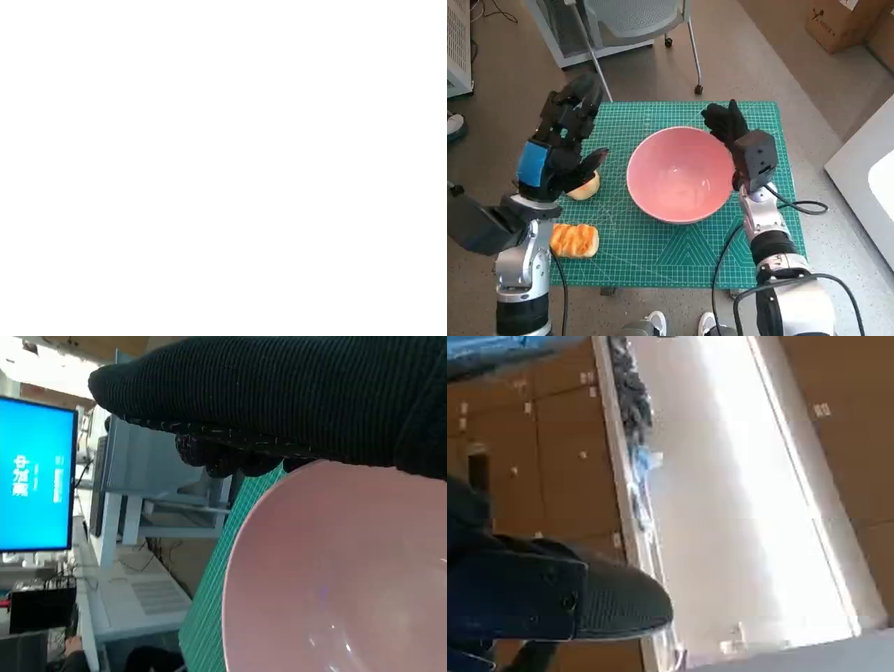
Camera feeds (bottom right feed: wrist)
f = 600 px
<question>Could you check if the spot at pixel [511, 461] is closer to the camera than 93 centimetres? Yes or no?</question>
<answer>no</answer>
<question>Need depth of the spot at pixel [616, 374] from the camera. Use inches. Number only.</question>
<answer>101.0</answer>
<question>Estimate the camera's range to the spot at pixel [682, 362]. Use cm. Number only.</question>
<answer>276.0</answer>
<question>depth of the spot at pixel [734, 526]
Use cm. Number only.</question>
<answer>235.7</answer>
